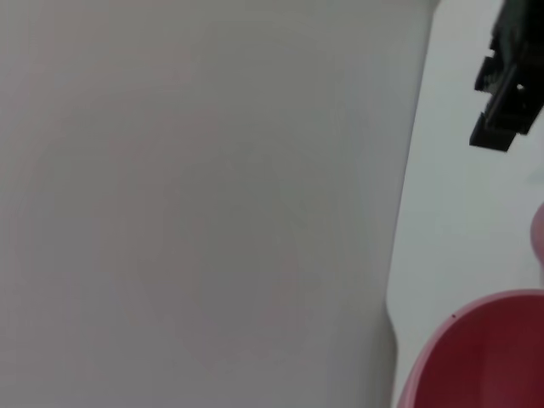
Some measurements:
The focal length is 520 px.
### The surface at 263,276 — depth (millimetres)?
I'd say 439 mm.

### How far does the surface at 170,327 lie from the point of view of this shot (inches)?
That's 15.1 in.

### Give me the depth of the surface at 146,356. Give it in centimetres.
Close to 37.0 cm.

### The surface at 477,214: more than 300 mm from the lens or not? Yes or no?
yes

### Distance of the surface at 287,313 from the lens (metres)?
The depth is 0.440 m.

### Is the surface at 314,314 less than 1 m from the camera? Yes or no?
yes

